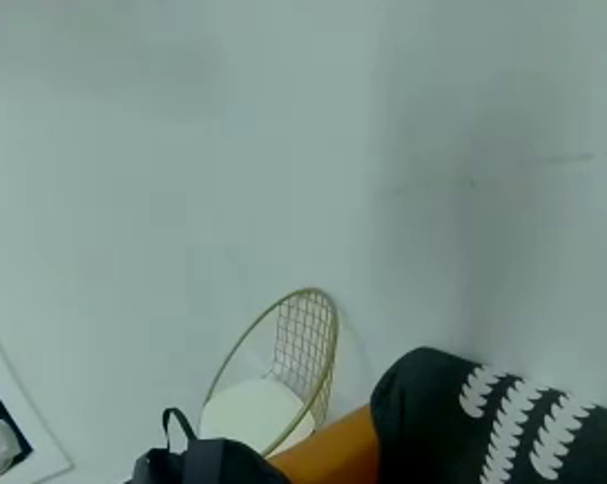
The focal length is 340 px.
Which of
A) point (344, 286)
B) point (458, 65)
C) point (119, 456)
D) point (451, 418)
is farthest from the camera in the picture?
point (119, 456)

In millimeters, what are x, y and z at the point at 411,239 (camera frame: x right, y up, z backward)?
(186, 8, -591)

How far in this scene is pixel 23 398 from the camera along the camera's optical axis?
93.7 centimetres

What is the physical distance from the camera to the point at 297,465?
50.1 cm

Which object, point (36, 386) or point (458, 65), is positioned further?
point (36, 386)

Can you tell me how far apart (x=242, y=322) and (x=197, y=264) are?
29.2cm

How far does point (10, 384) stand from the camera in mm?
919

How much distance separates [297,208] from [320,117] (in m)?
0.229

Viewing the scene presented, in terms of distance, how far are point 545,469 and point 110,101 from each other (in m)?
1.543

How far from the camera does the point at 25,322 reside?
3.197 ft

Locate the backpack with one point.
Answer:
[195,476]

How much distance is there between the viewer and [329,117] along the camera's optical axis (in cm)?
67.3

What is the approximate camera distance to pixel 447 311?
0.552 m

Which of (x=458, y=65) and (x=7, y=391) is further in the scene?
(x=7, y=391)

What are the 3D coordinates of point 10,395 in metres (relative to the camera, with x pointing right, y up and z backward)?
(-1.134, -0.522, -0.913)

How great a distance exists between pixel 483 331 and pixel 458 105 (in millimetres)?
327

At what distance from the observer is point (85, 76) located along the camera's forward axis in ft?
3.649

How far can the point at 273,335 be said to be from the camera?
3.599 ft
